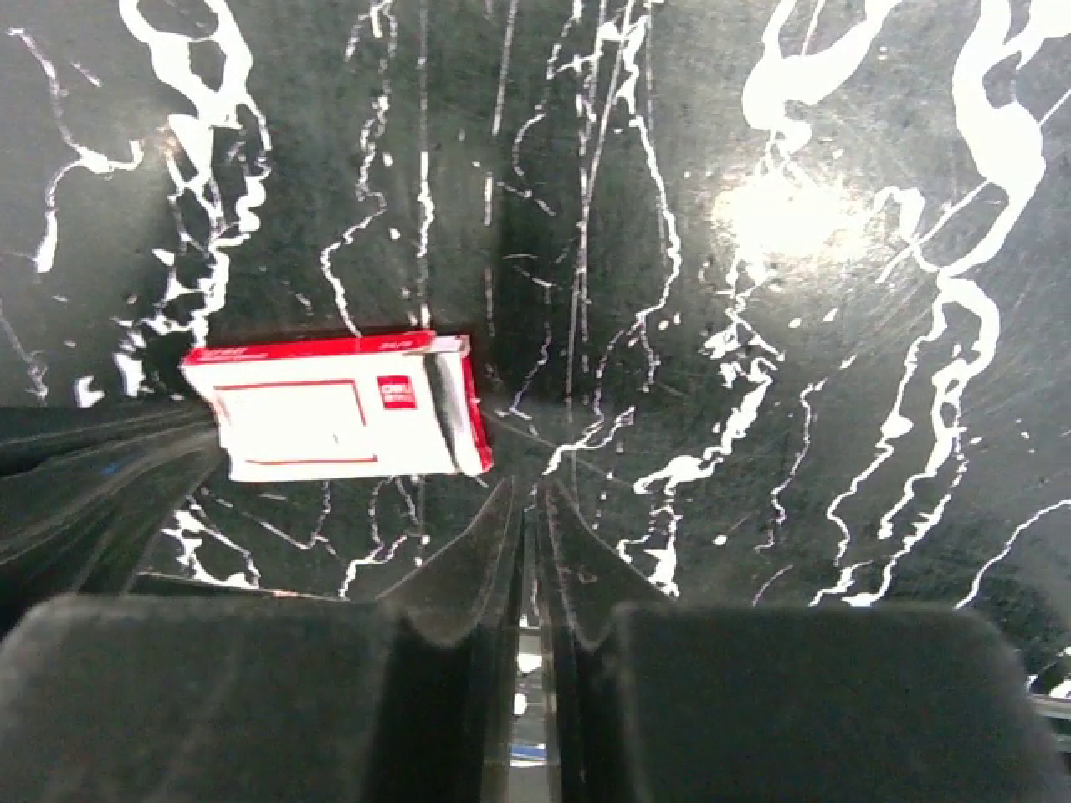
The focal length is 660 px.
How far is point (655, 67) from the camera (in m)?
0.13
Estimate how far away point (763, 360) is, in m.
0.17
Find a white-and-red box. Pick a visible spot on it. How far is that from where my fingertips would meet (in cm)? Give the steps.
Where the fingertips would meet: pixel (529, 495), depth: about 14.9 cm
White-and-red box: pixel (340, 409), depth: about 17.3 cm
Ahead = object depth - fingertip depth = 17.3 - 14.9 = 2.4 cm
Right of the fingertips: about -5.0 cm
Down from the fingertips: about -2.0 cm
Straight-line distance = sqrt(ahead^2 + right^2 + down^2) = sqrt(2.4^2 + (-5.0)^2 + (-2.0)^2) = 5.9 cm
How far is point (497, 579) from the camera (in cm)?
8.9
